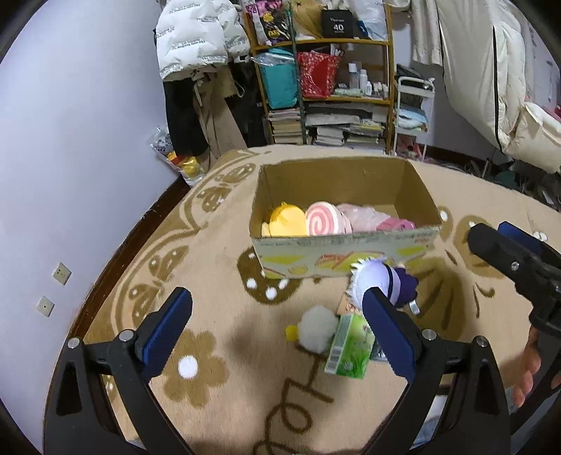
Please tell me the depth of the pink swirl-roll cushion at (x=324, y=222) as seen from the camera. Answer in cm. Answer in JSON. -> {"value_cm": 29.4}
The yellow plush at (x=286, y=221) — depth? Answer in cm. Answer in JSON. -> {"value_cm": 30.3}
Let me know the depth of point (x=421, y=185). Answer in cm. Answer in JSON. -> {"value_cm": 26.0}
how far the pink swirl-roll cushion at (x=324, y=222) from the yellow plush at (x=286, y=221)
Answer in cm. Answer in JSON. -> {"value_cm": 5.4}
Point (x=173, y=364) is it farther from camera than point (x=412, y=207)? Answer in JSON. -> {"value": false}
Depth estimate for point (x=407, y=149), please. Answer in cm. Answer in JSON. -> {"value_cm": 108.2}
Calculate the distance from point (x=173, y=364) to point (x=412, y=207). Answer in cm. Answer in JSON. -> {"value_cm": 43.9}
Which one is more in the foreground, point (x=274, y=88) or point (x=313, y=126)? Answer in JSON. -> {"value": "point (x=274, y=88)"}
